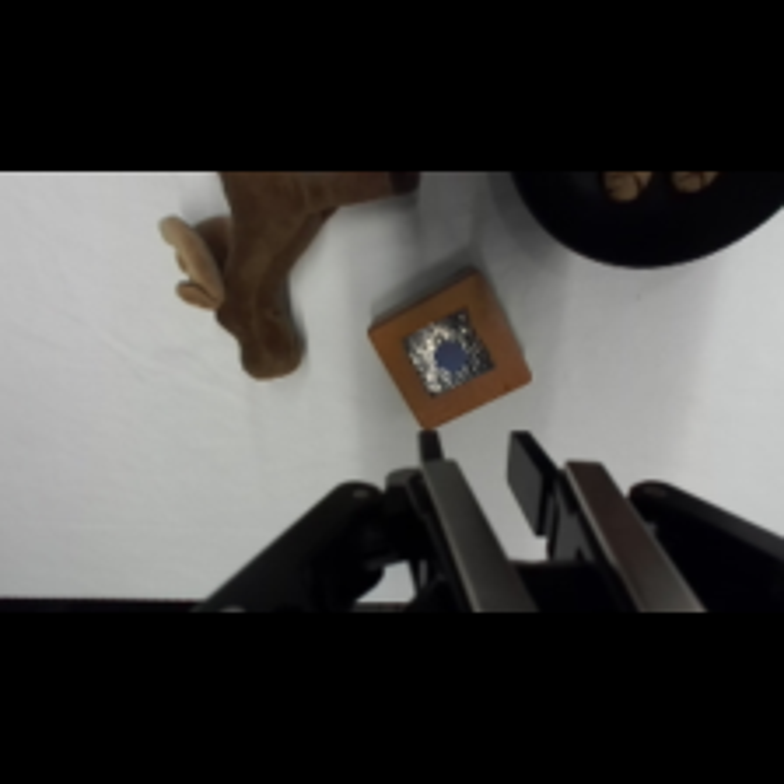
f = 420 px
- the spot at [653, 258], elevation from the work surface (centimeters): 5.4
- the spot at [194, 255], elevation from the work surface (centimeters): 5.7
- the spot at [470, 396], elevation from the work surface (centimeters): 3.6
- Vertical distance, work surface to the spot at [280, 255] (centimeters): 4.4
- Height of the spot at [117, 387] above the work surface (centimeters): 0.0
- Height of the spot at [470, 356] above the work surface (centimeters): 3.7
